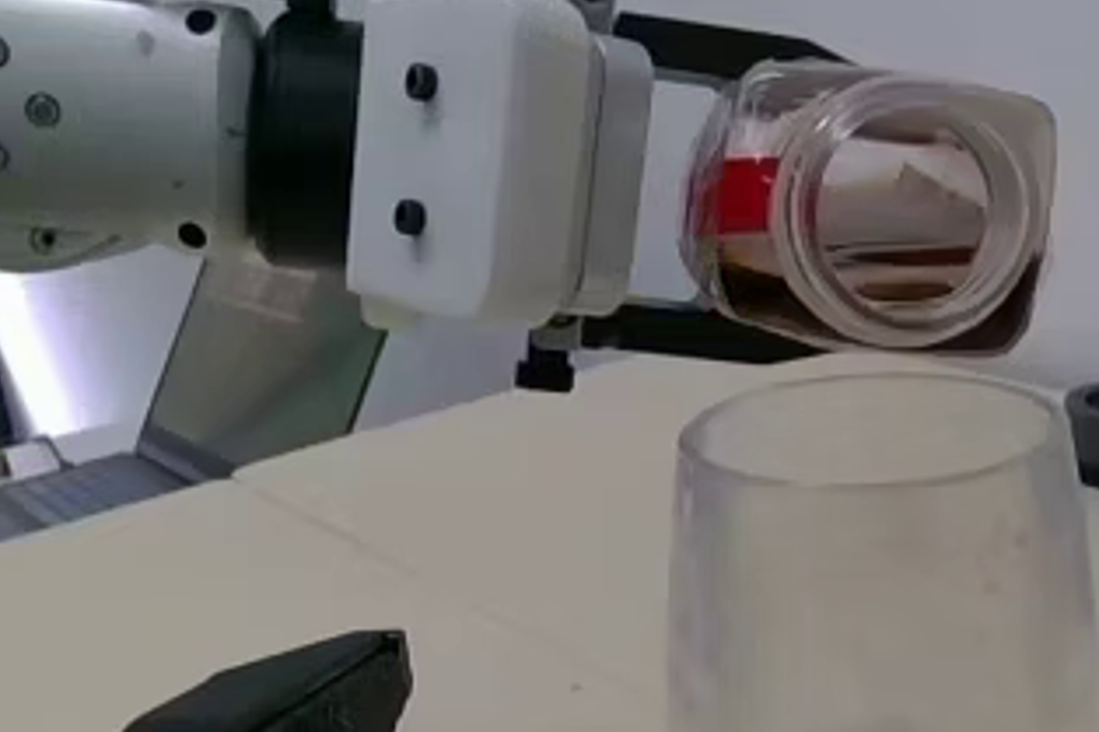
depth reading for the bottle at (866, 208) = 205 millimeters.
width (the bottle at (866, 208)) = 41 millimeters.
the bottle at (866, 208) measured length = 58 millimeters.
